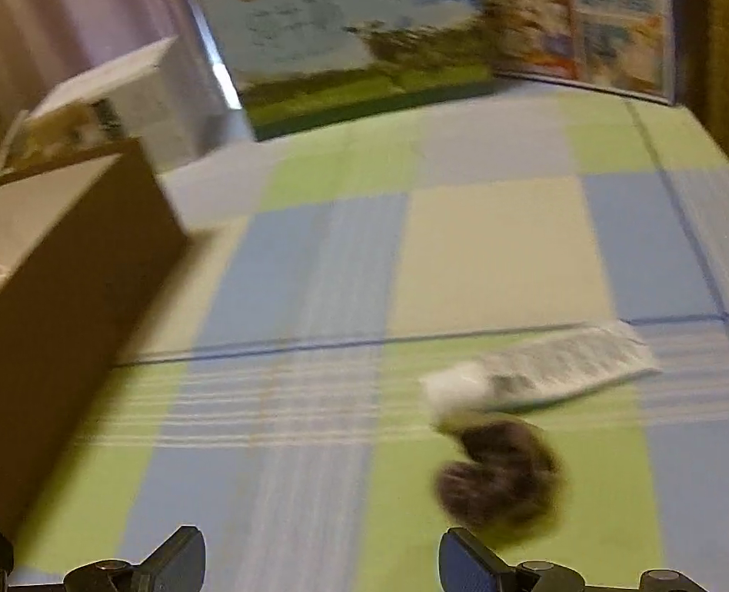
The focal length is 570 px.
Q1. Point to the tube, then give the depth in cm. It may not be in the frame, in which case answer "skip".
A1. 541,367, 30.3 centimetres

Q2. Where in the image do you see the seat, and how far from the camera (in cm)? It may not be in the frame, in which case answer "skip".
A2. skip

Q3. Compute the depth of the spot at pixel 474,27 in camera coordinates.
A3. I'd say 54.1 centimetres.

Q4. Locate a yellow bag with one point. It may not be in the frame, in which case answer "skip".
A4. skip

